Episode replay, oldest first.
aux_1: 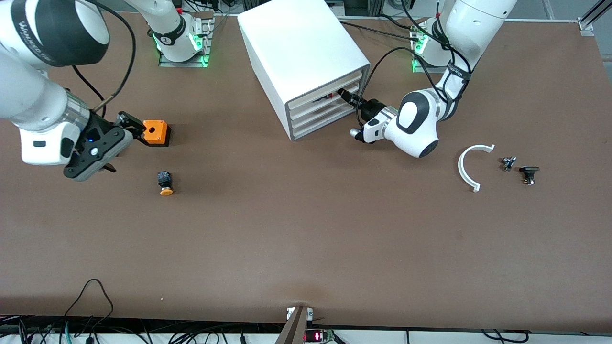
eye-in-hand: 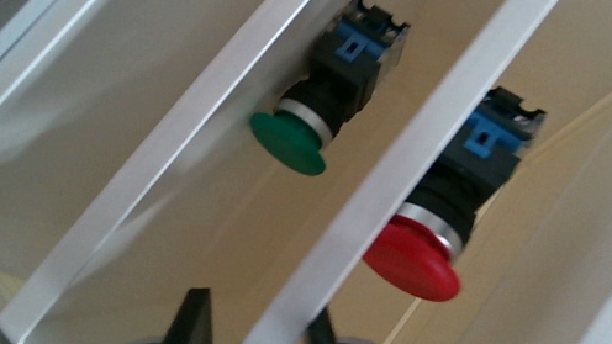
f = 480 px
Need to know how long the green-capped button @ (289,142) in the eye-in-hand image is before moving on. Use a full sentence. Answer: The longest side of the green-capped button @ (289,142) in the eye-in-hand image is approximately 0.036 m.
